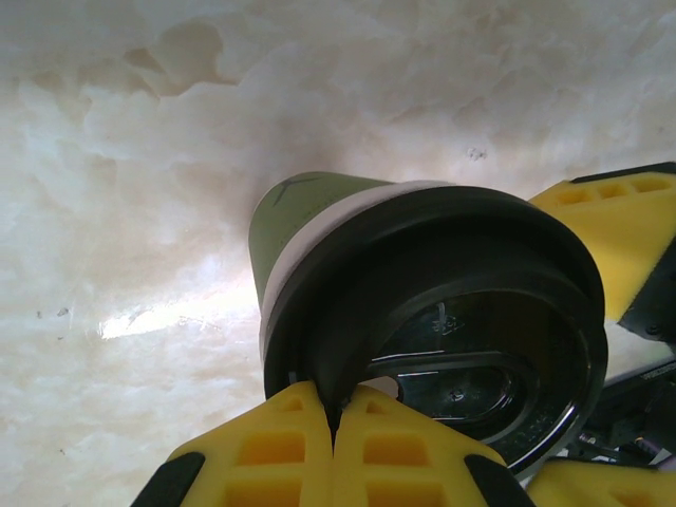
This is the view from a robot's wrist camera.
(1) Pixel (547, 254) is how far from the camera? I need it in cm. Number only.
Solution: 9.5
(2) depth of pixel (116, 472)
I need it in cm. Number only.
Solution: 23.1
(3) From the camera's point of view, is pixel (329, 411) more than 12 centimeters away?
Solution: nope
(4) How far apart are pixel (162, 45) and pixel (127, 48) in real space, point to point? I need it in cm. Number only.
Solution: 1.4
